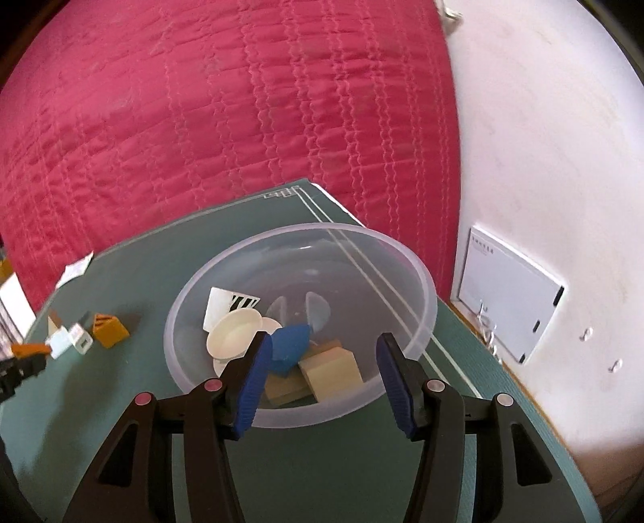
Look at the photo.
Which one is closer up, pixel (348, 419) or pixel (196, 408)?
Options: pixel (348, 419) | pixel (196, 408)
pixel (196, 408)
Identify whichever of pixel (351, 316) and pixel (493, 285) lies farther from the camera.
Options: pixel (493, 285) | pixel (351, 316)
pixel (493, 285)
Can you tell me which is farther away, pixel (529, 333) or pixel (226, 324)?
Options: pixel (226, 324) | pixel (529, 333)
pixel (529, 333)
Camera distance of pixel (446, 320)?
Options: 11 centimeters | 18 centimeters
18 centimeters
